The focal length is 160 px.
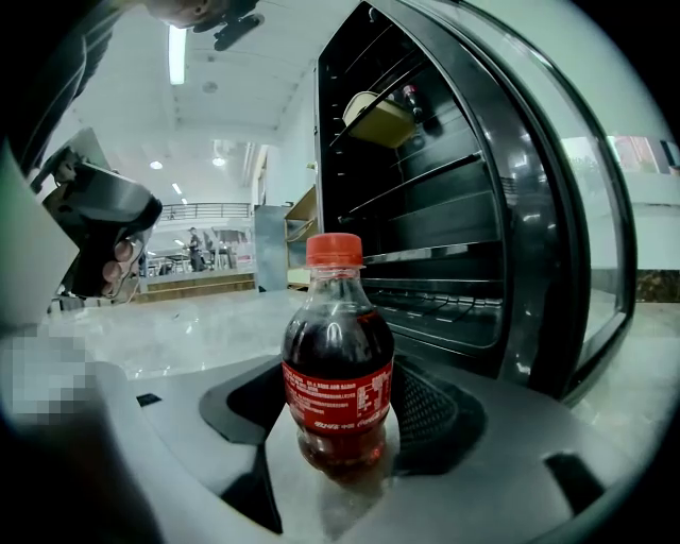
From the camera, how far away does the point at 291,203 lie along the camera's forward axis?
5.811 feet

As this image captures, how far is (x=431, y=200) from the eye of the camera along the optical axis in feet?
1.378

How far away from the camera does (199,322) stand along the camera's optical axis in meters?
0.498

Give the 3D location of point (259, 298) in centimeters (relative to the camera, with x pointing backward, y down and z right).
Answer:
(-105.2, 16.3, -56.2)

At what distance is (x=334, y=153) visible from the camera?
0.376m

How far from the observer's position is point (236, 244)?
2511 millimetres

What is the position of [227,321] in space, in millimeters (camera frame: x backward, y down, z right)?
(-516, 174, -418)

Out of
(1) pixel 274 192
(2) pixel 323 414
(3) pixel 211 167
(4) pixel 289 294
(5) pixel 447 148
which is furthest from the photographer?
(3) pixel 211 167

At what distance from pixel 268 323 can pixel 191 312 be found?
0.592 m

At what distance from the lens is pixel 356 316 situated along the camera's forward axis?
0.069 meters

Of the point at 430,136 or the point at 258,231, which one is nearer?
the point at 430,136

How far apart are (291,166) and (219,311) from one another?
220.2 cm

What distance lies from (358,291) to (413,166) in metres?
0.583

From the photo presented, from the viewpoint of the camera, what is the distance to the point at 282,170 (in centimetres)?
234.8

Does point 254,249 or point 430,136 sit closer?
point 430,136

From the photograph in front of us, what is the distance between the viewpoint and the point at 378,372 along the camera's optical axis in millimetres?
62

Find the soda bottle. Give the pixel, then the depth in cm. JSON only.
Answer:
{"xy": [338, 372], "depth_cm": 5.8}

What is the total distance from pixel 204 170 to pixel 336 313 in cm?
622.4
